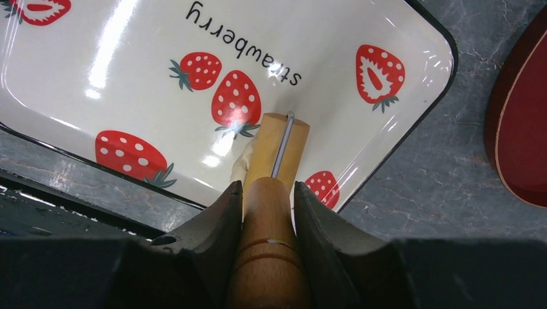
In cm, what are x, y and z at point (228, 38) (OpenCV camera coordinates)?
(-3.6, -9.7, 22.9)

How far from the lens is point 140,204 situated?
0.986 ft

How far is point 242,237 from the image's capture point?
0.109m

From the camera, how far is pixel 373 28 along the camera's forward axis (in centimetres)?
23.8

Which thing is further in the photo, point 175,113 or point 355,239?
point 175,113

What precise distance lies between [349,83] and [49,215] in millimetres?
336

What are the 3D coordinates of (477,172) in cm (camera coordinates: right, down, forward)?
(24.8, 2.0, 33.5)

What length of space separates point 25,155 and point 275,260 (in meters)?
0.288

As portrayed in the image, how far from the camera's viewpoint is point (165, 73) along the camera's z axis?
23.6 cm

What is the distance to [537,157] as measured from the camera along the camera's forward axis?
0.328 meters

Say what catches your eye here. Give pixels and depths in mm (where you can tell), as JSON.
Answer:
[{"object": "dough", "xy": [242, 168]}, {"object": "roller", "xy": [278, 145], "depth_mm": 220}]

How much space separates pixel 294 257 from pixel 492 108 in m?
0.295

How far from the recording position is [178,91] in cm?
24.5

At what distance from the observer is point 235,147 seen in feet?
0.909

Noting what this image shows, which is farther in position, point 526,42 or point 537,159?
point 537,159

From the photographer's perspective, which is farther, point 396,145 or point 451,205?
point 451,205

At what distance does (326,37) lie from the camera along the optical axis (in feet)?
0.780

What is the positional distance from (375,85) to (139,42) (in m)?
0.210
